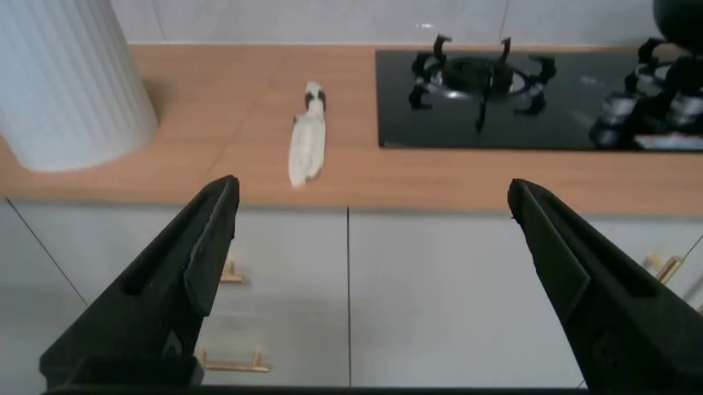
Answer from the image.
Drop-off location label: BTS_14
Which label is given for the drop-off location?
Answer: BTS_14
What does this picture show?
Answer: A gripper's two black fingers are in front of a kitchen counter that holds a black gas cooktop, a white ribbed container and a small white item with a dark band near one end.
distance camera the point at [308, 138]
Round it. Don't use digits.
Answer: Forty-three centimetres
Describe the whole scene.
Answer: A wood-coloured kitchen counter runs across the view, with a white ribbed container on the left, a slim white object with a dark band near the middle, and a black gas cooktop on the right. Below the counter are white cabinet fronts with gold-coloured handles, and pale tiles cover the wall behind. Two black gripper fingers reach in from the bottom corners.
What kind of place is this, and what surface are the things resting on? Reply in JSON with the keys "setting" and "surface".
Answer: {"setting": "kitchen", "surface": "wood-coloured countertop"}
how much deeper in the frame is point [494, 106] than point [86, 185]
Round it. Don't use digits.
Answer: Twelve centimetres
